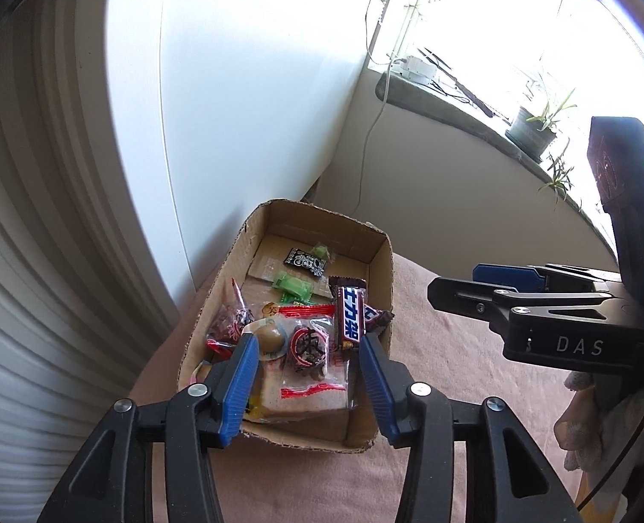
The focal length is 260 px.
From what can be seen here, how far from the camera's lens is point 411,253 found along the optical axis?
87.3 centimetres

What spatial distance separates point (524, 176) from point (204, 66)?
30.46 inches

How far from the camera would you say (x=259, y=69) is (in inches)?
7.61

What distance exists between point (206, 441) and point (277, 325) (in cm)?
17.2

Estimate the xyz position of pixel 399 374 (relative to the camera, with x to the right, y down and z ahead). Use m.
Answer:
(0.027, 0.038, 0.081)

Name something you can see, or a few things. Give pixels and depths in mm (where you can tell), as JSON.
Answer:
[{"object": "clear red-trimmed packet", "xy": [311, 351]}, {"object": "open cardboard box", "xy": [383, 262], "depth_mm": 319}]

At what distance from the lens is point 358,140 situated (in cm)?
68.2

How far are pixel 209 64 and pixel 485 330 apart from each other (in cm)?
47.5

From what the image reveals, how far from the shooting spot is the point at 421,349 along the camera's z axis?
30.8cm

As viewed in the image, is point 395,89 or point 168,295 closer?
point 168,295

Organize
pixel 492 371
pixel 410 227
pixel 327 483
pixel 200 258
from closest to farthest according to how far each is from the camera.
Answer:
pixel 327 483 → pixel 200 258 → pixel 492 371 → pixel 410 227

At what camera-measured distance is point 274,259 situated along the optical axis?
0.329 metres

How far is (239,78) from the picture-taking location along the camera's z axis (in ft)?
0.577

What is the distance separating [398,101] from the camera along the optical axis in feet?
1.848

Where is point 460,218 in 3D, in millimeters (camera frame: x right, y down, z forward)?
(422, -134, 715)

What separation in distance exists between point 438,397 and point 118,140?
0.178 m

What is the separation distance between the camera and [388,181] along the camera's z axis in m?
0.729

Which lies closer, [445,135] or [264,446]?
[264,446]
